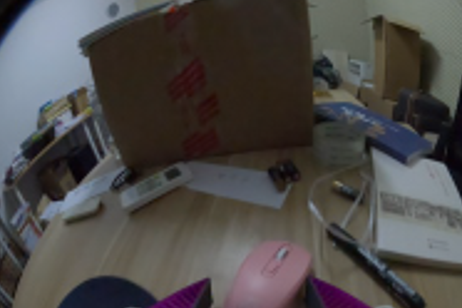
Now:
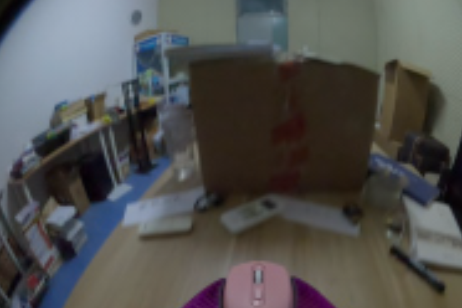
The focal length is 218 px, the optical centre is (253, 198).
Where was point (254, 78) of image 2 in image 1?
[140, 37]
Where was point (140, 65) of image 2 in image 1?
hidden
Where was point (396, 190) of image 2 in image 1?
[355, 139]
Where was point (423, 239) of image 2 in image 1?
[393, 213]
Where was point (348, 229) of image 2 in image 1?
[269, 198]
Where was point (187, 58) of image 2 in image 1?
[89, 42]
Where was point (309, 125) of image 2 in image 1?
[210, 70]
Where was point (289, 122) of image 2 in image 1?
[185, 72]
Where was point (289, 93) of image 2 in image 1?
[178, 39]
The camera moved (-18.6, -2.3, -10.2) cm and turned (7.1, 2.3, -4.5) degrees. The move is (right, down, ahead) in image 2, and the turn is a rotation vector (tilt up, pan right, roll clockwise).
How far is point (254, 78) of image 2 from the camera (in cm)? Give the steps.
Match in image 1: (140, 37)
Lens distortion: too large to triangulate
Depth ≈ 38.2 cm
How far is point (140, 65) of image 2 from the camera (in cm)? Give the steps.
Match in image 1: hidden, so can't triangulate
Depth ≈ 268.3 cm
